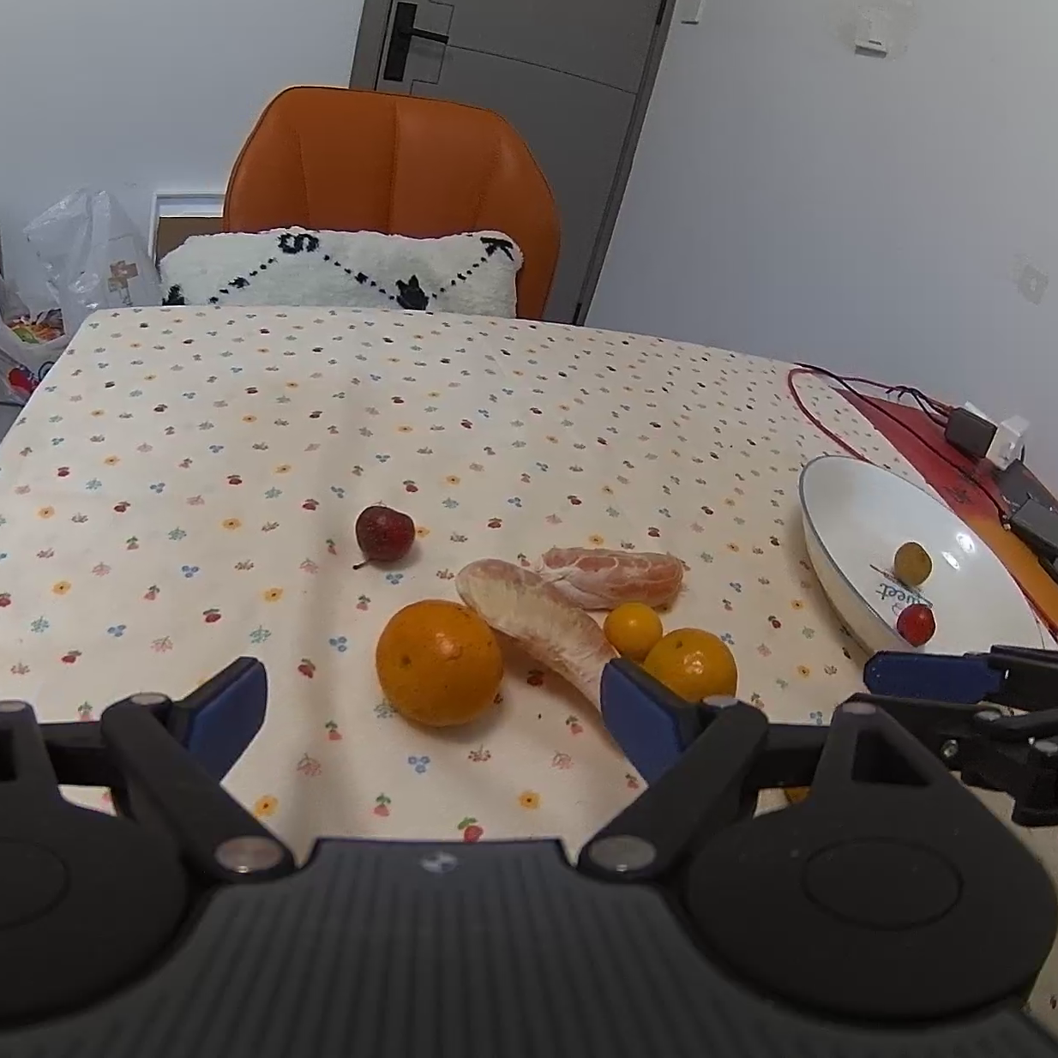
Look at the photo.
After releasing the peeled orange segment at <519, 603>, which way in the camera image should the wrist move to get to the red fruit at <914, 622>, left or right?
Right.
Viewing this image upside down (turned, not mirrored), which side of the peeled orange segment is the red fruit at <914, 622> on, left or right?
Left.
Suppose the yellow fruit at <437, 657> gets packed so it sits right over the small orange fruit at <633, 626>. In the photo, does the yellow fruit at <437, 657> move left or right?
Right.
Which way should the wrist camera pan, right or left, to bring the white plate at <862, 510> to the middle of the image?
Right.
Which side of the yellow fruit at <437, 657>, left or right from the camera's view, is farther from the small orange fruit at <633, 626> for a hand to reach in?
Left.
